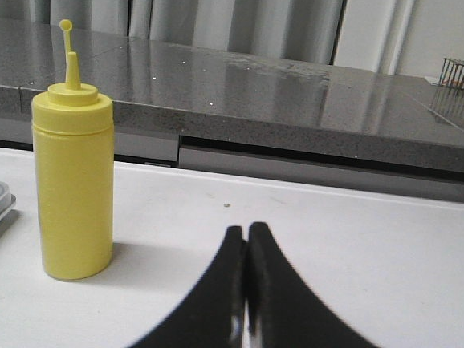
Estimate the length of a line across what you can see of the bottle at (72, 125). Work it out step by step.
Actual size ≈ 23.6 cm
Edges: (68, 20), (79, 278)
Apparent size = √((79 - 68)² + (278 - 20)²) = 258 px
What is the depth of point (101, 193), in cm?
34.2
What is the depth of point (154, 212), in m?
0.482
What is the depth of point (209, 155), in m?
0.601
